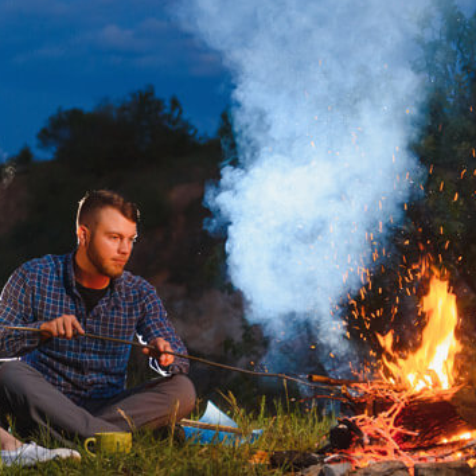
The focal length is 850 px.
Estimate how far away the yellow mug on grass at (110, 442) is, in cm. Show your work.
Endpoints: (82, 444), (132, 444)
True size ~ 25.5 cm
Size in the image = 132 - 82 = 50 px
Depth = focal length * true size / size in the image = 850 * 25.5 / 50 = 433.5 cm
